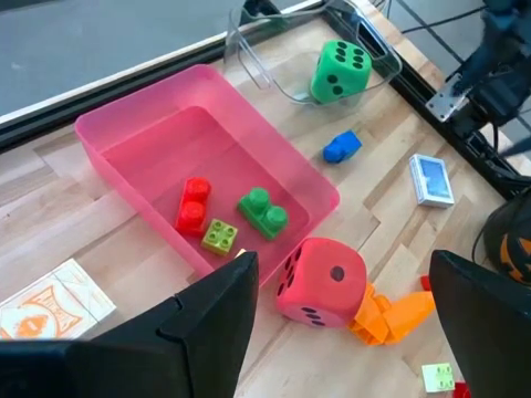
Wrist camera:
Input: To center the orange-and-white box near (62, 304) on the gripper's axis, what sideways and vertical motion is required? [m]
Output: 0.243 meters left, 0.145 meters down
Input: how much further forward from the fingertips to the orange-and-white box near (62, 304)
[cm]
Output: 17.7 centimeters
